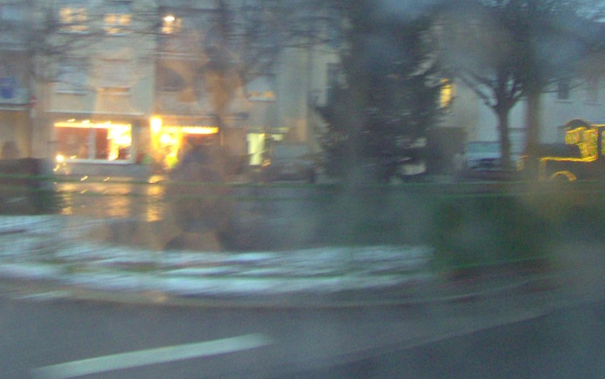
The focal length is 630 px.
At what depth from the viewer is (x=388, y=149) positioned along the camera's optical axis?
19.0 metres

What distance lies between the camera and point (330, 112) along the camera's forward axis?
63.1 ft

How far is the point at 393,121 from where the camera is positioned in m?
18.2

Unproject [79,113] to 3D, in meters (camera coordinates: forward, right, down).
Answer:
(28.05, -10.36, -3.38)

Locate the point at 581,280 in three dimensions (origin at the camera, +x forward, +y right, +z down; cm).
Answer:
(769, 302, 94)

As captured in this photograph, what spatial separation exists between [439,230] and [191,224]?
11.2 ft

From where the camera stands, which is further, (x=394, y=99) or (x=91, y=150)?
(x=91, y=150)

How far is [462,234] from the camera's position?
702cm

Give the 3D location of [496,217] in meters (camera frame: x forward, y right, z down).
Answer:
(7.33, 2.05, 0.27)

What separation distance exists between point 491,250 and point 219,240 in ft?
12.1

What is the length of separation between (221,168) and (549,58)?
26.3ft

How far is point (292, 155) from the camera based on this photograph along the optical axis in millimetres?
21172

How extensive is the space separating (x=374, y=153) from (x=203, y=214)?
10.9 metres

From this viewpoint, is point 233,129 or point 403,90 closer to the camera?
point 403,90

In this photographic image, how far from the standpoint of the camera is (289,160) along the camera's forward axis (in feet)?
69.5

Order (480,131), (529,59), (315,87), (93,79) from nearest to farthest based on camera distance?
(529,59) < (93,79) < (315,87) < (480,131)

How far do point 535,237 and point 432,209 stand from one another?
4.86 ft

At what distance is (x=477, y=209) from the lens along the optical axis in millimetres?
7168

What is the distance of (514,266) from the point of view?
7.44 meters

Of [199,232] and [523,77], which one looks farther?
[523,77]

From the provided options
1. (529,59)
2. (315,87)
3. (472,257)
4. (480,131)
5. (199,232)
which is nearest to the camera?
(472,257)

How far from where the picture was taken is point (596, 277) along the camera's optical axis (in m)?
7.74

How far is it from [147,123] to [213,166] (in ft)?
69.0
